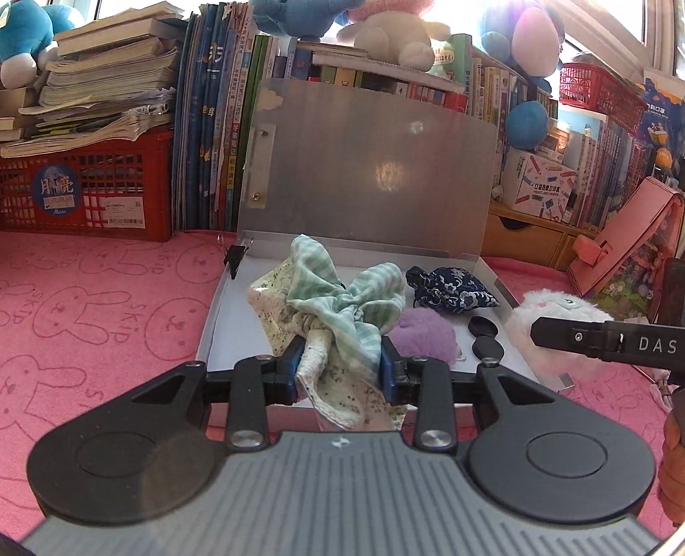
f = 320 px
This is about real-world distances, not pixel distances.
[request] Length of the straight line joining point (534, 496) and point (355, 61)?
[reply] 0.423 m.
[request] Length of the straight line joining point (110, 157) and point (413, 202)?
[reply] 0.389 m.
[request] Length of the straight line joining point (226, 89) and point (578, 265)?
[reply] 0.601 m.
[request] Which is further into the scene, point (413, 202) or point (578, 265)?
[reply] Point (578, 265).
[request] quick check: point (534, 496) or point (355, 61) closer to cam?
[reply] Point (534, 496).
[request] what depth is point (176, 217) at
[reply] 0.372 m.
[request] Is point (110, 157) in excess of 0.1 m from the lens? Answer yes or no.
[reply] Yes.
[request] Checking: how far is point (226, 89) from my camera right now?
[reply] 0.311 m.
